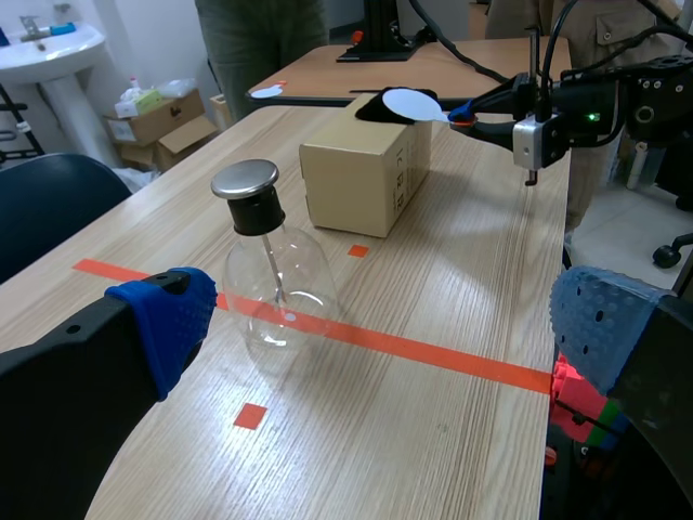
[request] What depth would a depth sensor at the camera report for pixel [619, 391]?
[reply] 8.6 cm.
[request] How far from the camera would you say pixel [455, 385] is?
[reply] 33.1 cm.
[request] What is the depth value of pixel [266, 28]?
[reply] 127.8 cm.
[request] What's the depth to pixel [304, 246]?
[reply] 35.1 cm.
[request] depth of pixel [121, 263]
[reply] 50.5 cm.
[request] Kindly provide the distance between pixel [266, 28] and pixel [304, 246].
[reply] 118.7 cm.
